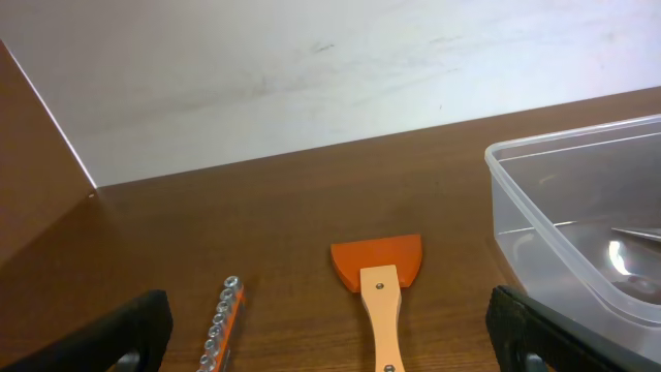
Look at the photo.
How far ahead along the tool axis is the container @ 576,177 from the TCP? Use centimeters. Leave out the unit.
20.7
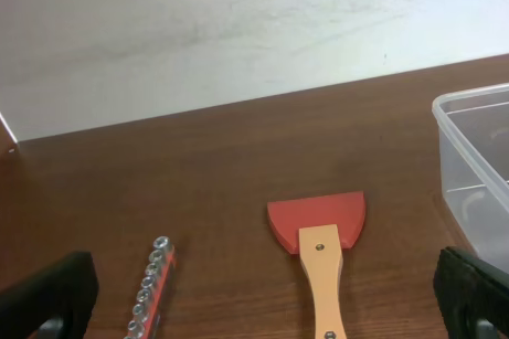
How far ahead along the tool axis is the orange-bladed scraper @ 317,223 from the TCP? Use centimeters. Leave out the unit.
19.2
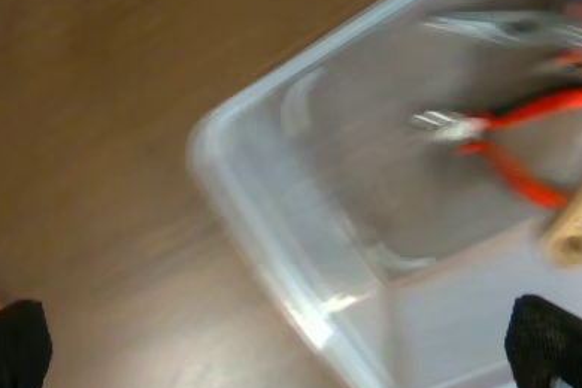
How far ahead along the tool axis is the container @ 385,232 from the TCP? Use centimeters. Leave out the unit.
18.4
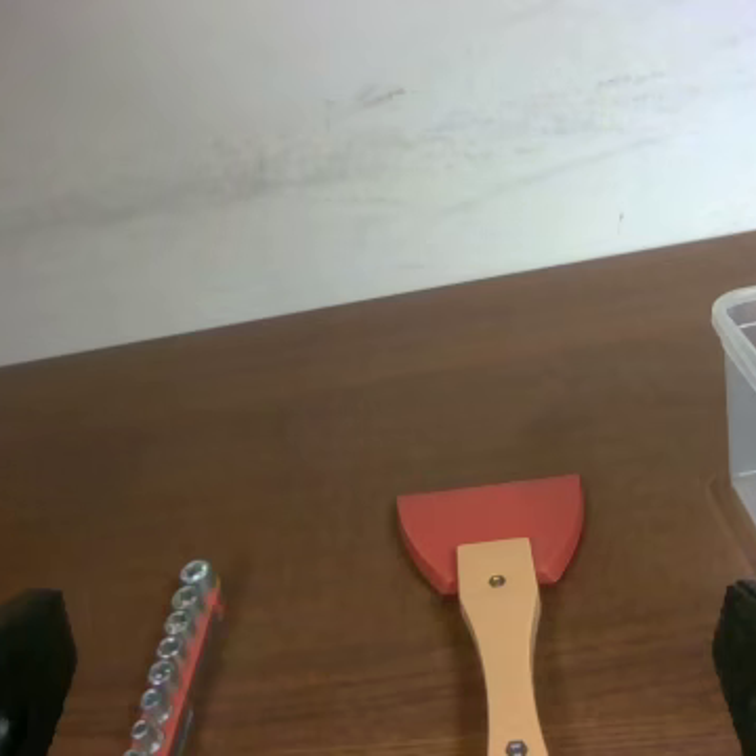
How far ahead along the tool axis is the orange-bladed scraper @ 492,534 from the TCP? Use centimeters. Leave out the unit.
19.3
